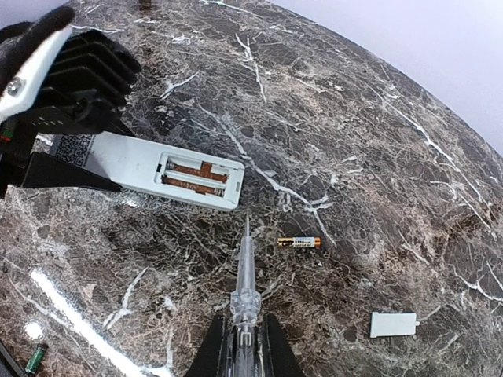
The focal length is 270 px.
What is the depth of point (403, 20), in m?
0.374
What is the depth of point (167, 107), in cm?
31.6
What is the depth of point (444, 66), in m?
0.384
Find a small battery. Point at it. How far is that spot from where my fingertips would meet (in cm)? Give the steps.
Where the fingertips would meet: pixel (245, 326), depth ≈ 9.4 cm
Small battery: pixel (295, 243), depth ≈ 25.0 cm
Ahead = object depth − fingertip depth = 25.0 − 9.4 = 15.6 cm
Right of the fingertips ≈ 4.9 cm
Down from the fingertips ≈ -0.1 cm
Distance = √(ahead² + right² + down²) = √(15.6² + 4.9² + (-0.1)²) = 16.4 cm
